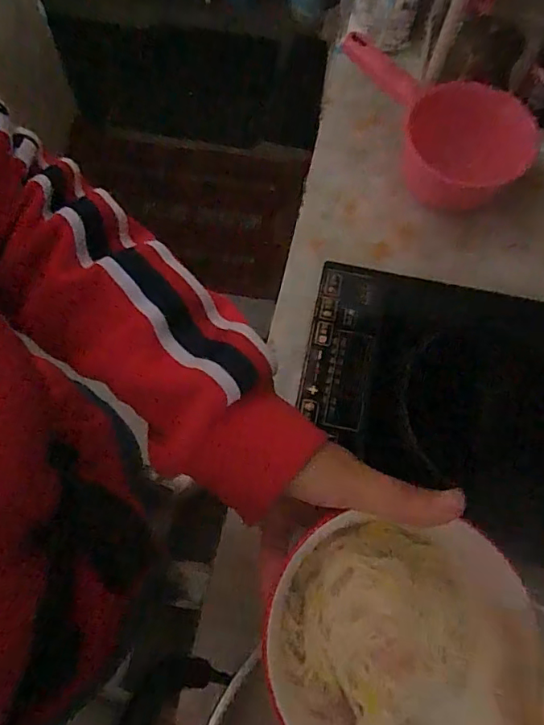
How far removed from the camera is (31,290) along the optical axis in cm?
27.1

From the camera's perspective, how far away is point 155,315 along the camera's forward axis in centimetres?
26.2

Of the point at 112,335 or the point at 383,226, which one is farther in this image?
the point at 383,226

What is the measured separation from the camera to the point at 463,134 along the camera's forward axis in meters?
0.63

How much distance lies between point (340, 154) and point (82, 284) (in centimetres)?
53.9

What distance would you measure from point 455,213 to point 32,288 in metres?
0.57

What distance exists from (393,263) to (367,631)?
51.6 centimetres

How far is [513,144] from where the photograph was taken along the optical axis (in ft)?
2.02

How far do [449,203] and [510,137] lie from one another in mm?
96

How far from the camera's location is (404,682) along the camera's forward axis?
25.1 centimetres

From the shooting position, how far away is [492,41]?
65.1cm

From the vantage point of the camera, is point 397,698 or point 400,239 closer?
point 397,698

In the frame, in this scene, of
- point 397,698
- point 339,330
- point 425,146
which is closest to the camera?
point 397,698

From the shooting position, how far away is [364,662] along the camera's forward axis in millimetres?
257

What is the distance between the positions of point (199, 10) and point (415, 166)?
1.84 m

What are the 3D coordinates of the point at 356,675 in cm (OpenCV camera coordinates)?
(4.1, 15.3, 25.7)

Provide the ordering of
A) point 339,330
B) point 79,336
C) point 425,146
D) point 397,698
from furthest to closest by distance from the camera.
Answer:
point 425,146
point 339,330
point 79,336
point 397,698

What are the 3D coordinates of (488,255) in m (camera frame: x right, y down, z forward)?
(0.280, -0.139, 0.682)

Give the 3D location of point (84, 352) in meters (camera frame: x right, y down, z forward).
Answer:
(-0.106, -0.005, 0.288)

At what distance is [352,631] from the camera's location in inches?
10.29

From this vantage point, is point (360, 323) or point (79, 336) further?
point (360, 323)

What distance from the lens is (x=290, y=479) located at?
25.4 centimetres

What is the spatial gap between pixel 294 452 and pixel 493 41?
655mm
